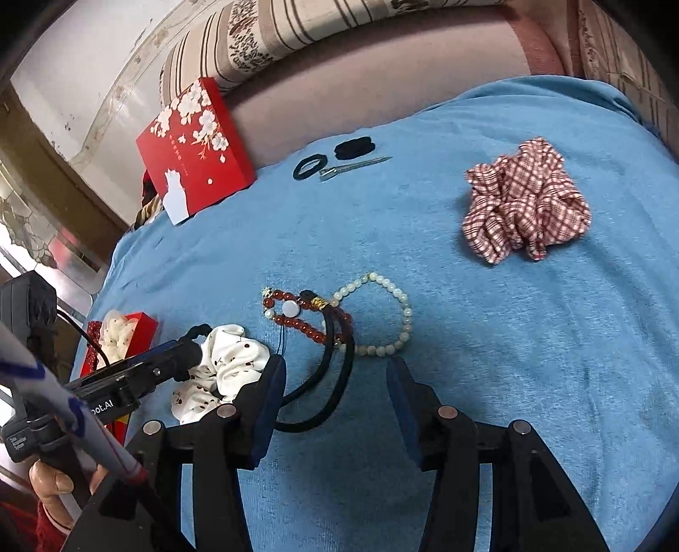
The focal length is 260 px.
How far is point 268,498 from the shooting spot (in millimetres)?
120

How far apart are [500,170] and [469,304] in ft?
0.29

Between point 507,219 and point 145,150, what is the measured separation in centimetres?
61.8

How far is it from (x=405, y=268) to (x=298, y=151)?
0.37 meters

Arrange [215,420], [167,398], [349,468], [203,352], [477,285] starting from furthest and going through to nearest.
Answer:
[167,398], [203,352], [477,285], [349,468], [215,420]

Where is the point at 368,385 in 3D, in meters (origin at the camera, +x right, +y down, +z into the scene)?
(0.019, 0.052, 0.141)

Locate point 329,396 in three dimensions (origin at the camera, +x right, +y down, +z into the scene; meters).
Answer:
(-0.004, 0.062, 0.147)

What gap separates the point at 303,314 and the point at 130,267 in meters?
0.61

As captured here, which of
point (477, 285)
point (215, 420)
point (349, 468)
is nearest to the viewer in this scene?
point (215, 420)

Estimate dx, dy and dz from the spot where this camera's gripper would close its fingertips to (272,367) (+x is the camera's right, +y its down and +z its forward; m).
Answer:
(-0.028, -0.005, -0.023)

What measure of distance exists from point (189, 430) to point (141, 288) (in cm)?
44.0

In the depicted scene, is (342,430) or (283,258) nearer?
(342,430)

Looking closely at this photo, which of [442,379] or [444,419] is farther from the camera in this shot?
[442,379]

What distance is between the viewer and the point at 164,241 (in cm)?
47.0

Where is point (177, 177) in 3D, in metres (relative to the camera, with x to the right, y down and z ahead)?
(-0.311, -0.227, 0.410)

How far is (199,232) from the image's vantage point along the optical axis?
0.38 meters

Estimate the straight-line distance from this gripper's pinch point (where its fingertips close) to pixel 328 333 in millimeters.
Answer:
39

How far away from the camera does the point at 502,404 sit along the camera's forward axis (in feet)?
0.33

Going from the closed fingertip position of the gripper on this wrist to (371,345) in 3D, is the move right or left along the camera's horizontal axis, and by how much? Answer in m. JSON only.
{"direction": "right", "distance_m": 0.020}

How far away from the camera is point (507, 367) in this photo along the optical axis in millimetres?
108

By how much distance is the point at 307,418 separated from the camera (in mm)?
144

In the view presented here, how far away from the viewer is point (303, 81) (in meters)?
0.34

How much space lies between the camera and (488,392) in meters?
0.11

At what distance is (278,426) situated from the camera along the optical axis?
14.9 cm

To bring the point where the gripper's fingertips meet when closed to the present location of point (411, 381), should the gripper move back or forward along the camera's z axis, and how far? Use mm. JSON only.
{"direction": "back", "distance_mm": 35}

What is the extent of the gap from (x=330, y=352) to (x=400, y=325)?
0.05 meters
